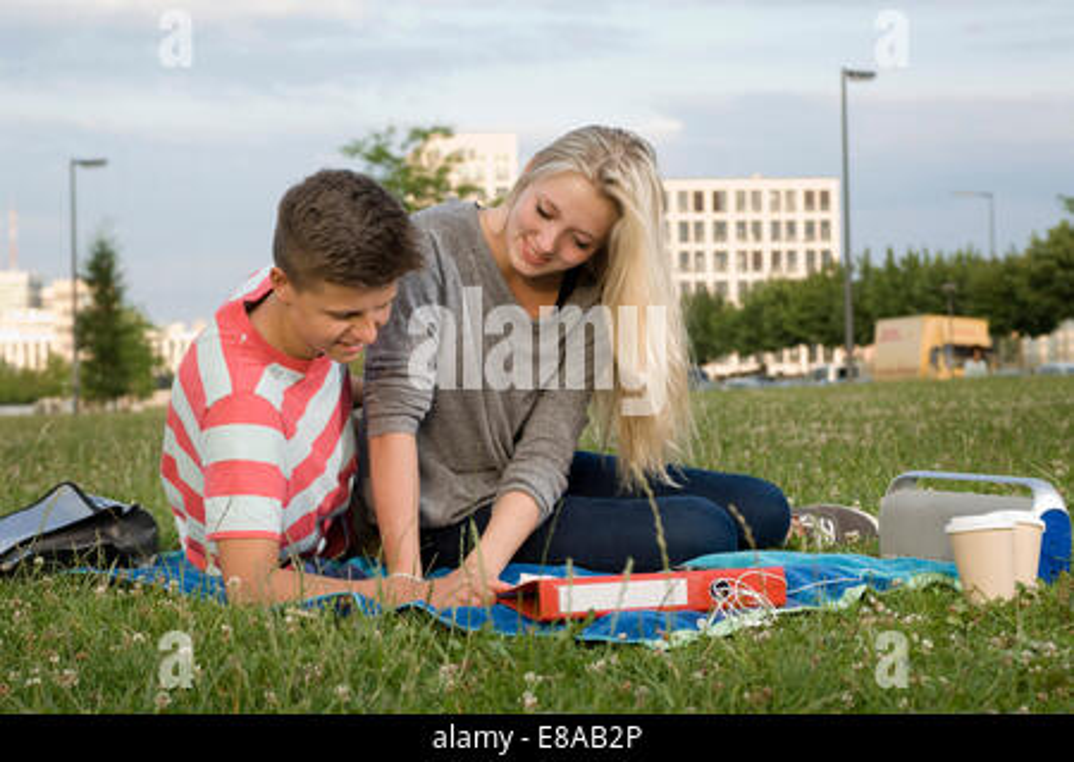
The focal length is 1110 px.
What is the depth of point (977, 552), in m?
3.166
